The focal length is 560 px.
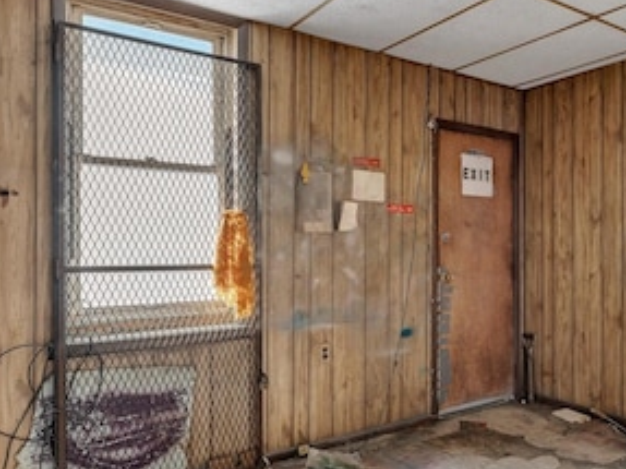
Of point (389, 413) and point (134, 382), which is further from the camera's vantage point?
point (389, 413)

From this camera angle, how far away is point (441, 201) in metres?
4.09

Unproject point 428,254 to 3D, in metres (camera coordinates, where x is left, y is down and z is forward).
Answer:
(-0.87, 0.15, 4.01)

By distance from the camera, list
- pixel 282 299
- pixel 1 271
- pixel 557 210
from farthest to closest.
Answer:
pixel 557 210
pixel 282 299
pixel 1 271

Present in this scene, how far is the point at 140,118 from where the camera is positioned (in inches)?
122

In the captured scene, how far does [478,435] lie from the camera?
3.63 meters

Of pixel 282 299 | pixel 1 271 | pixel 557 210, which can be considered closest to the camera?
pixel 1 271

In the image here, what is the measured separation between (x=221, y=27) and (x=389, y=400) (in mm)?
2575

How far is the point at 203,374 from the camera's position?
318 centimetres

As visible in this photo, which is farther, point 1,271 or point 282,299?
point 282,299

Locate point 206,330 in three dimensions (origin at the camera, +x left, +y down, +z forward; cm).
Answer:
(54, 53, 317)

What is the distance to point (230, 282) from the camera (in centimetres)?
311

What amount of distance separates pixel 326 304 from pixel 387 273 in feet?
1.71

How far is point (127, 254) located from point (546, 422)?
300 cm

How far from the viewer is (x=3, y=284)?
2.79m

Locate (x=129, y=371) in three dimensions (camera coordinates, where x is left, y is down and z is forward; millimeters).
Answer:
(875, 693, 2980)

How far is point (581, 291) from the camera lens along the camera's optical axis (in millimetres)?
3955

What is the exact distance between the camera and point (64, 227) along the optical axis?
112 inches

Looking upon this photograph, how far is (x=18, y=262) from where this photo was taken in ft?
9.26

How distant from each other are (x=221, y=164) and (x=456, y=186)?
1820 millimetres

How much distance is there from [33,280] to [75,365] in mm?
437

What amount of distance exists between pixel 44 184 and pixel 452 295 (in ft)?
8.87

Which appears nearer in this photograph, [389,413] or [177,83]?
[177,83]
